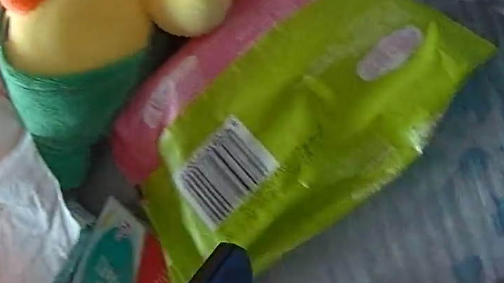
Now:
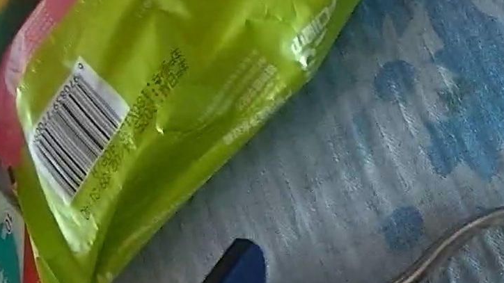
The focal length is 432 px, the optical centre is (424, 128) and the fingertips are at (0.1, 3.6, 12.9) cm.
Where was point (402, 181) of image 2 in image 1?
[472, 237]
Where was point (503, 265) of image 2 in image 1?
out of view
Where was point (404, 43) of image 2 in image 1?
[483, 134]
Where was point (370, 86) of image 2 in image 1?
[456, 164]
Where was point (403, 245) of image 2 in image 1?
out of view
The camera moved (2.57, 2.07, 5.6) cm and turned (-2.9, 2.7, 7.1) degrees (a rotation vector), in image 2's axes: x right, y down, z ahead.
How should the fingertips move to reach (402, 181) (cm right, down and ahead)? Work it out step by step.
Match in image 1: (472, 237)
Lens distortion: small
With the camera's turn undone = (472, 237) rotated by (2.9, -2.7, -7.1) degrees = (463, 208)
Disparity in x = 463 - 402 = 61 px
Pixels from centre = 463 - 424 = 39 px
Depth = (focal length * move right - pixels from centre * move ahead) / disparity = (432 * 2.57 - 39 * 5.6) / 61 = (1110.24 - 218.4) / 61 = 891.84 / 61 = 14.6 cm
Right of the camera = (x - centre x) * depth / focal length = (402 - 424) * 14.6 / 432 = -0.7 cm
Down from the camera = (y - centre y) * depth / focal length = (181 - 128) * 14.6 / 432 = 1.8 cm
Offset = (right, down, depth) - fingertips = (-0.7, 1.8, 14.6) - (0.1, 3.6, 12.9) = (-0.8, -1.8, 1.7) cm
Would the fingertips close on that exact spot? no
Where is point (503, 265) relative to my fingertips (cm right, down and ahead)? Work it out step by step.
Match in image 1: out of view, so can't triangulate
Depth ~ 13.5 cm
Right of the camera ~ 2.6 cm
Down from the camera ~ 4.5 cm
Offset = (right, down, depth) - fingertips = (2.6, 4.5, 13.5) - (0.1, 3.6, 12.9) = (2.5, 0.9, 0.6) cm
Would the fingertips close on that exact spot? maybe
